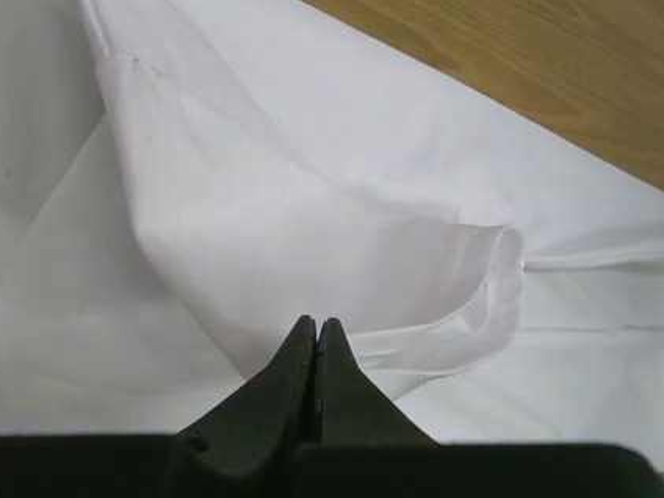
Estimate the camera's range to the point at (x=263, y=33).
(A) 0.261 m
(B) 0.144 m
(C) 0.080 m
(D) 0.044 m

(A) 0.261 m

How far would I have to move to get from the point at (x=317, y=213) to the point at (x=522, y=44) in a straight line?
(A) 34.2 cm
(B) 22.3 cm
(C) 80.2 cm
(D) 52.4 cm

(B) 22.3 cm

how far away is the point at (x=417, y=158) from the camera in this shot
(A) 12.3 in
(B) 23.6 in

(A) 12.3 in

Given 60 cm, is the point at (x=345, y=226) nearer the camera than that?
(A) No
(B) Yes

(B) Yes

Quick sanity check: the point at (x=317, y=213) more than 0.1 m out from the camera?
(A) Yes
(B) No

(A) Yes

